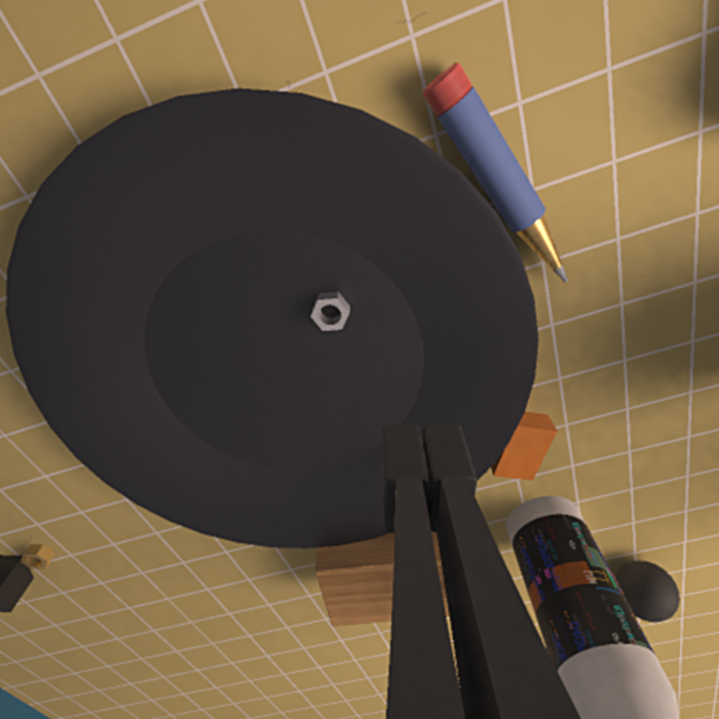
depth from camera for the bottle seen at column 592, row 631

It's 8.7in away.

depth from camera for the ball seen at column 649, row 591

It's 11.7in away.

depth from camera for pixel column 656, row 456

It's 10.9in away.

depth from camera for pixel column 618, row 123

It's 7.2in away.

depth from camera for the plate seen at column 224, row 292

It's 8.5in away.

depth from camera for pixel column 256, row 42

It's 6.7in away.

